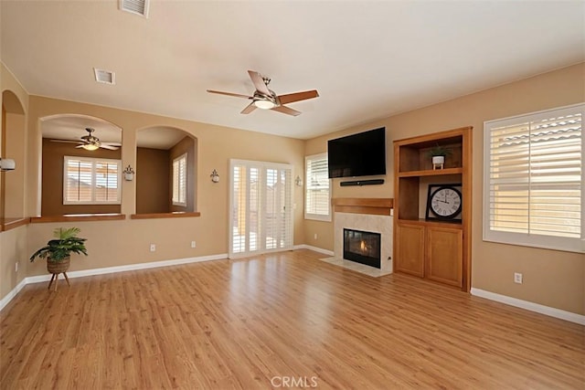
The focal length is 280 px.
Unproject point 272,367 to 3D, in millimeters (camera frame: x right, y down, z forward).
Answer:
(-155, 1366, 2215)

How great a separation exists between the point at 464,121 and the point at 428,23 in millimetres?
2124

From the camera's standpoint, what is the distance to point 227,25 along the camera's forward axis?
7.89 feet

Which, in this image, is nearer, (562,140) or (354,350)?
(354,350)

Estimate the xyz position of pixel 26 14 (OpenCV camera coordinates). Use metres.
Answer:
(-2.20, -1.50, 2.32)

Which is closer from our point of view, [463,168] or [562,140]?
[562,140]

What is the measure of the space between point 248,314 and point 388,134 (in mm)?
3855

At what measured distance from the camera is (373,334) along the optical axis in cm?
274

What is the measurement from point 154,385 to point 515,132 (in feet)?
15.0

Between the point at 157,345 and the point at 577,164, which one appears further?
the point at 577,164

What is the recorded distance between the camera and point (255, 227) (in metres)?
6.24

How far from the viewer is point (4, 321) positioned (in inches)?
116

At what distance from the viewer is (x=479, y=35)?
2541mm

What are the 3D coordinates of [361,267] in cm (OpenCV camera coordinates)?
(129, 135, 525)

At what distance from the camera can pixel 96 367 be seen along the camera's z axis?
7.16ft

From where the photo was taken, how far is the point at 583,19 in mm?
2336

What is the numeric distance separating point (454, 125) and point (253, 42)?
315 centimetres

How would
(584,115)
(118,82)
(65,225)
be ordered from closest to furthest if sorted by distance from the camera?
(584,115), (118,82), (65,225)

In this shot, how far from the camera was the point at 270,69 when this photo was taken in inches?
127

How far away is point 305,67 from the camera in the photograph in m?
3.18

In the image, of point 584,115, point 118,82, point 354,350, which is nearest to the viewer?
point 354,350

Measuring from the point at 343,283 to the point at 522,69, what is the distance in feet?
11.6

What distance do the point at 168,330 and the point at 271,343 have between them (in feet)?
3.49
